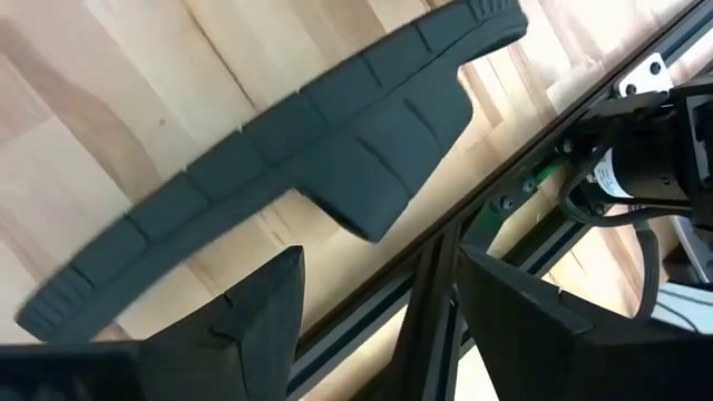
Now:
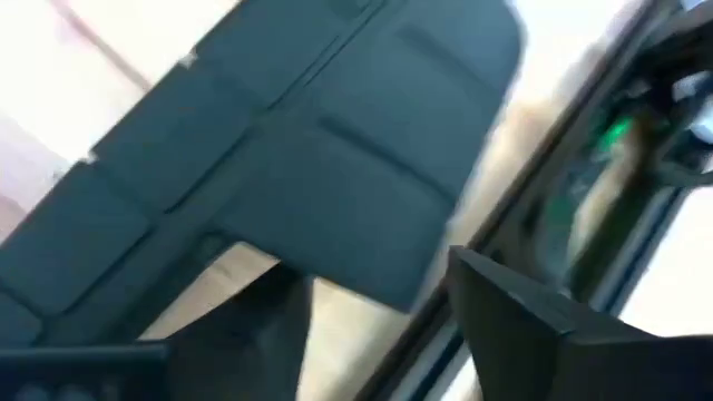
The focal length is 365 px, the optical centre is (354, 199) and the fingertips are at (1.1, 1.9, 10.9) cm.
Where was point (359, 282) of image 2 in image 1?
[355, 219]
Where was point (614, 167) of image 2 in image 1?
[538, 199]
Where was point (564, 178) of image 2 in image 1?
[498, 199]
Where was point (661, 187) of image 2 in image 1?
[566, 220]
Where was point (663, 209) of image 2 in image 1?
[563, 235]
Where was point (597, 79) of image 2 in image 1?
[545, 134]
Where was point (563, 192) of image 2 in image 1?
[495, 208]
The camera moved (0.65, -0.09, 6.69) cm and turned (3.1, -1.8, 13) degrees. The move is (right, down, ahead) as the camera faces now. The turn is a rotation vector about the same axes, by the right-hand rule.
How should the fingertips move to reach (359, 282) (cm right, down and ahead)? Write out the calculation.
Match in image 1: (355, 219)
Lens distortion: small
Without the rotation = (355, 219) rotated by (-3.1, 1.8, -13) degrees = (373, 237)
Parallax in y = 237 - 282 = -45 px
Pixels from centre = 237 - 199 = 38 px
Depth = (focal length * move down - pixels from centre * move ahead) / parallax = (365 * (-0.09) - 38 * 6.69) / (-45) = (-32.85 - 254.22) / (-45) = -287.07 / (-45) = 6.4 cm
Right of the camera = (x - centre x) * depth / focal length = (359 - 354) * 6.4 / 365 = 0.1 cm
Down from the camera = (y - centre y) * depth / focal length = (282 - 199) * 6.4 / 365 = 1.5 cm
From the fingertips = (right, down, depth) - fingertips = (0.1, 1.5, 6.4) - (1.1, 1.9, 10.9) = (-1.0, -0.4, -4.5) cm
Between the fingers? no
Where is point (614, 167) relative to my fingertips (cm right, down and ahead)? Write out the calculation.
Match in image 1: (538, 199)
Lens distortion: small
Without the rotation = (538, 199) rotated by (-3.1, 1.8, -13) degrees = (550, 175)
Parallax in x = 550 - 614 = -64 px
Pixels from centre = 550 - 354 = 196 px
Depth = (focal length * move right - pixels from centre * move ahead) / parallax = (365 * 0.65 - 196 * 6.69) / (-64) = (237.25 - 1311.24) / (-64) = -1073.99 / (-64) = 16.8 cm
Right of the camera: about 12.2 cm
Down from the camera: about -1.5 cm
From the fingertips = (right, down, depth) - fingertips = (12.2, -1.5, 16.8) - (1.1, 1.9, 10.9) = (11.1, -3.4, 5.9) cm
Between the fingers? no
